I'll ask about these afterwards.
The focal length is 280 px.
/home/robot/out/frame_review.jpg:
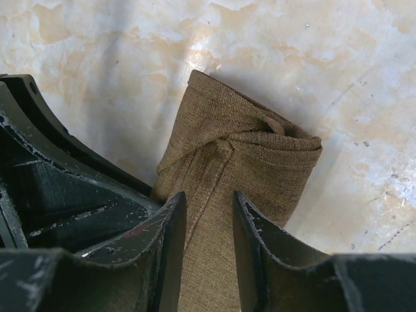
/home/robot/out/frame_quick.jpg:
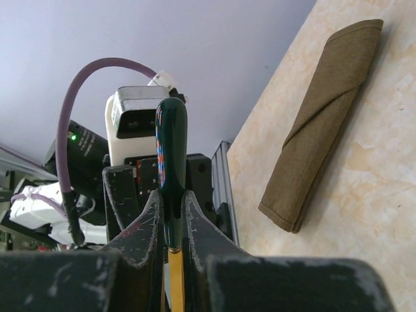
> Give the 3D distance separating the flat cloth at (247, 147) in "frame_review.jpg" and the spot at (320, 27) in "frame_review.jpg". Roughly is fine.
around 74 mm
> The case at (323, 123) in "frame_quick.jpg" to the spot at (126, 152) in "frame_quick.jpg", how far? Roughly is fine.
around 227 mm
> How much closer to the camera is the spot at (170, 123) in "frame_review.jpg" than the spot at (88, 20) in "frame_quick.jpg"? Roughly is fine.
363 mm
